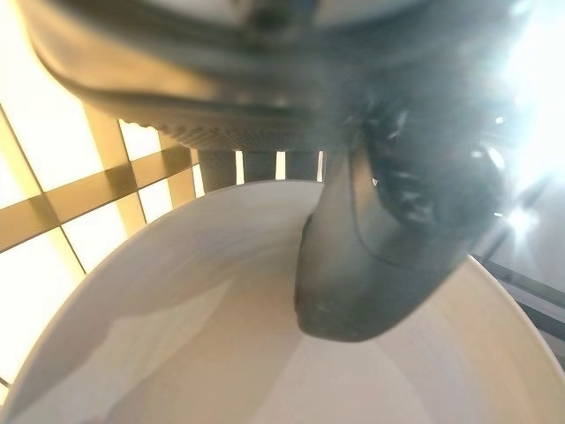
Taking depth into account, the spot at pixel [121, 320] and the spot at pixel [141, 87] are 54 millimeters apart.
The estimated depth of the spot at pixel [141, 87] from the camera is 61 millimeters.
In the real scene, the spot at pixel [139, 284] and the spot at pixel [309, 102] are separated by 60 millimeters, point to point.
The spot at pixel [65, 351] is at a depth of 56 millimeters.
